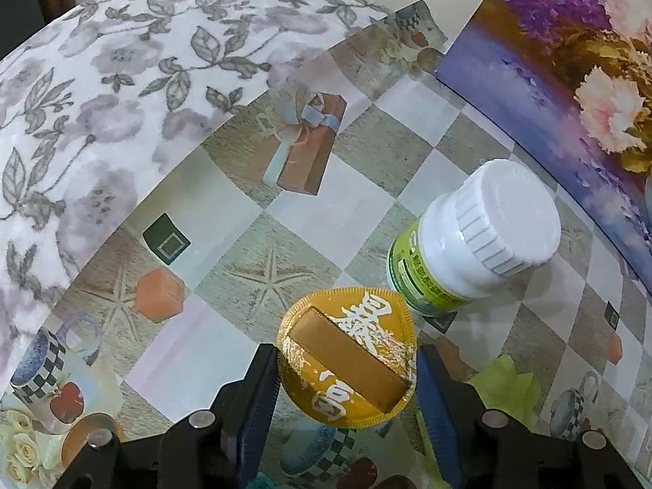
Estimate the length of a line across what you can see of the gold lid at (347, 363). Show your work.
Real size: about 5.1 cm
Edge pixels: (340, 287), (354, 429)
Size in the image = sqrt((354 - 340)^2 + (429 - 287)^2) = 143 px
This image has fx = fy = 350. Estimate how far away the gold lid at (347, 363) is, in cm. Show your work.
Distance from the camera = focal length * real size / size in the image = 350 * 5.1 / 143 = 12.5 cm
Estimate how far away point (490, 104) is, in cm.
29.0
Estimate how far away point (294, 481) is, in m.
0.169
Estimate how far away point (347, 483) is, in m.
0.176
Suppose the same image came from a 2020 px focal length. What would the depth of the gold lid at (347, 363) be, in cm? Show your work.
Distance from the camera = focal length * real size / size in the image = 2020 * 5.1 / 143 = 72.0 cm
